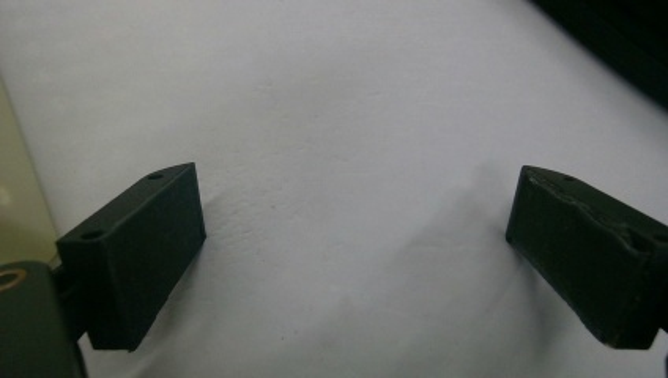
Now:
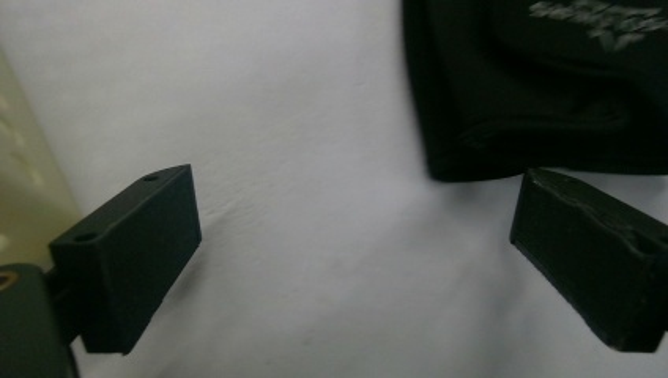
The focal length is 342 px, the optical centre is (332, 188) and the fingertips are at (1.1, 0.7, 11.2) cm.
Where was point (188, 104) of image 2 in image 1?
[185, 110]
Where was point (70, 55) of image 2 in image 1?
[63, 58]
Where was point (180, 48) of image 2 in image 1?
[181, 50]
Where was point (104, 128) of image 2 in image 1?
[93, 136]
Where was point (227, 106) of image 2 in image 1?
[229, 111]
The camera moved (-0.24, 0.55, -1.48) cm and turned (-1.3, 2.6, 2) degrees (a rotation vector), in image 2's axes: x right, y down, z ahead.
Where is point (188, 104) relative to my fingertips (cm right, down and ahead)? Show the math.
Same point in image 1: (185, 110)
Lens distortion: small
With the camera's turn undone = (185, 110) rotated by (1.3, -2.6, -2) degrees = (163, 106)
Parallax in x = 163 - 188 = -25 px
Pixels from centre = 163 - 332 = -169 px
Depth = (focal length * move right - pixels from centre * move ahead) / parallax = (342 * (-0.24) - (-169) * (-1.48)) / (-25) = (-82.08 - 250.12) / (-25) = -332.2 / (-25) = 13.3 cm
Right of the camera = (x - centre x) * depth / focal length = (188 - 332) * 13.3 / 342 = -5.6 cm
Down from the camera = (y - centre y) * depth / focal length = (104 - 188) * 13.3 / 342 = -3.3 cm
Offset = (right, down, depth) - fingertips = (-5.6, -3.3, 13.3) - (1.1, 0.7, 11.2) = (-6.7, -4.0, 2.1) cm
If I closed now, would that point be between the fingertips? no
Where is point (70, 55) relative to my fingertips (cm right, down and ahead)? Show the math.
Same point in image 1: (63, 58)
Lens distortion: small
With the camera's turn undone = (63, 58) rotated by (1.3, -2.6, -2) degrees = (30, 54)
Parallax in x = 30 - 70 = -40 px
Pixels from centre = 30 - 332 = -302 px
Depth = (focal length * move right - pixels from centre * move ahead) / parallax = (342 * (-0.24) - (-302) * (-1.48)) / (-40) = (-82.08 - 446.96) / (-40) = -529.04 / (-40) = 13.2 cm
Right of the camera = (x - centre x) * depth / focal length = (70 - 332) * 13.2 / 342 = -10.1 cm
Down from the camera = (y - centre y) * depth / focal length = (55 - 188) * 13.2 / 342 = -5.1 cm
Offset = (right, down, depth) - fingertips = (-10.1, -5.1, 13.2) - (1.1, 0.7, 11.2) = (-11.2, -5.8, 2.0) cm
If I closed now, would that point be between the fingertips? no
